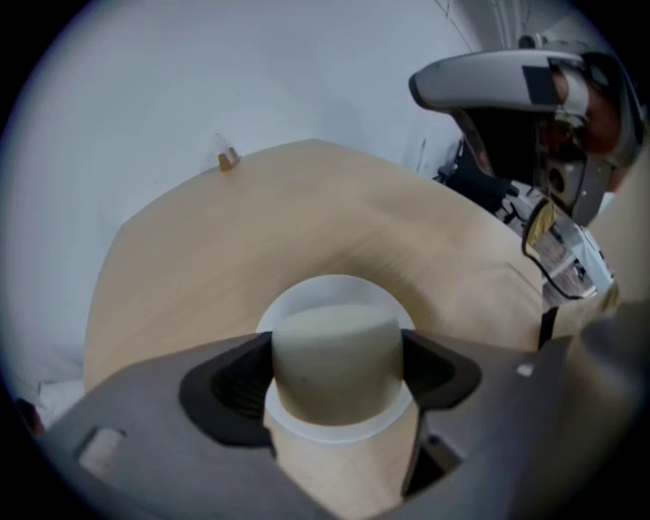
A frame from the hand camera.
Of the spot at pixel [434, 139] and the small holder at [228, 158], the more distant from the viewpoint is the spot at pixel [434, 139].
Between the spot at pixel [398, 174] and the spot at pixel [272, 280], the object deeper in the scene is the spot at pixel [398, 174].
Measured in 3D, the distance from the spot at pixel [466, 225] to the small holder at [228, 158] is 0.688 m.
The camera sees the spot at pixel [466, 225] at a depth of 0.241 m.
The distance from the camera to the spot at pixel [437, 314] is 0.149 m.
In this image, the depth of the spot at pixel [442, 203] is roughly 0.284 m.
The image puts the spot at pixel [461, 314] at a depth of 0.146 m.
